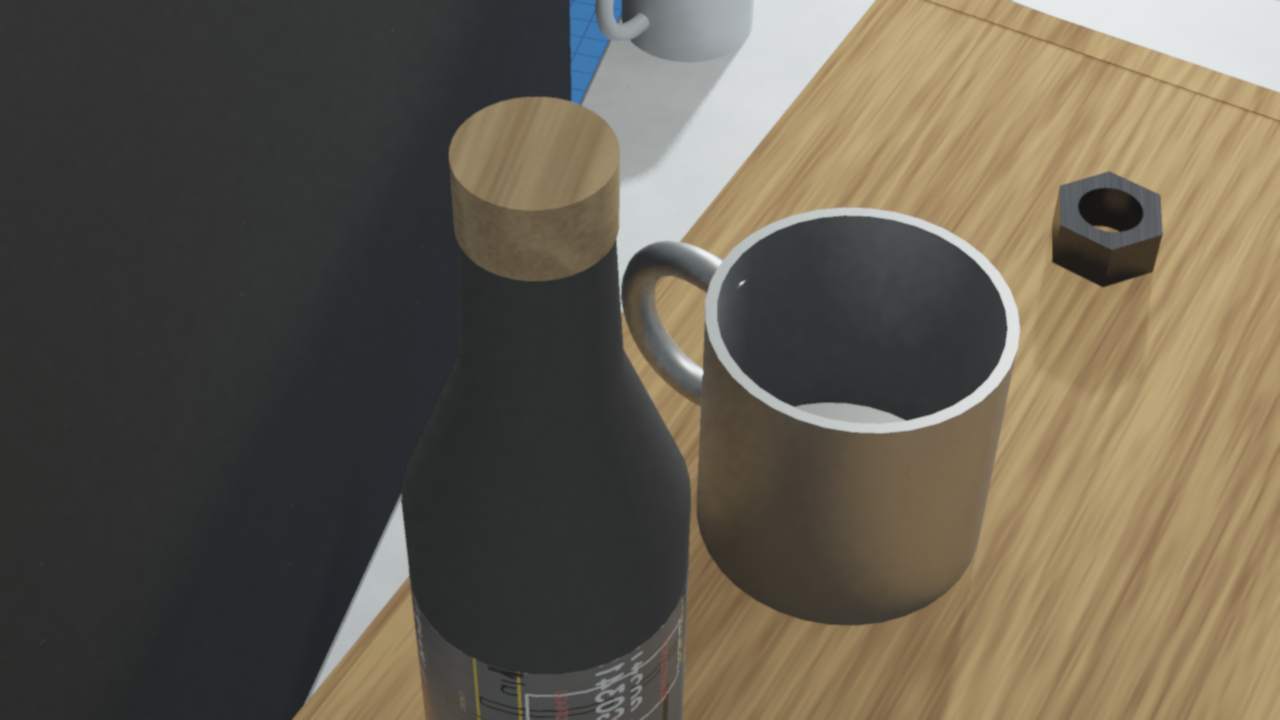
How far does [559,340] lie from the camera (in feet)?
1.281

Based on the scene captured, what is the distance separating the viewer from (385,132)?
1118mm

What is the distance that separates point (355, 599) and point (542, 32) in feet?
1.740

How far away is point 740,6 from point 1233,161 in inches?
21.13

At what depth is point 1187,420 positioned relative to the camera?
644 millimetres

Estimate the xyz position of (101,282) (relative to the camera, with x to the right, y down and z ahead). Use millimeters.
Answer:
(-206, -30, 820)

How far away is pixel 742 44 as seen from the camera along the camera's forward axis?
1247 mm

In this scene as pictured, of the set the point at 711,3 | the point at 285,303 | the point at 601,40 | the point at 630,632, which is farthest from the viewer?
the point at 601,40

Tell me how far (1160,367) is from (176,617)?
0.495 metres

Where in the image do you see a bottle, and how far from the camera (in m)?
[545, 450], 0.407 m

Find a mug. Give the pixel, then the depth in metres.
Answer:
(845, 356), 0.627 metres

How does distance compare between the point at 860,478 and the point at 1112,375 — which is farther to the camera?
the point at 1112,375

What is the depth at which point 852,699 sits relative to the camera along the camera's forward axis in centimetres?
57.4

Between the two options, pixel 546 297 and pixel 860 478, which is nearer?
pixel 546 297

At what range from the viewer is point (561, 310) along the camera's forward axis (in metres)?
0.385

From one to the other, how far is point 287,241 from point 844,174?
14.72 inches

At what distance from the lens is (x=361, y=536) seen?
1.225m

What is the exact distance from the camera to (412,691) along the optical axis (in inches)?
22.63

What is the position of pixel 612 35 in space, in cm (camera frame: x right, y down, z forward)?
(-1.5, -18.2, 120.4)
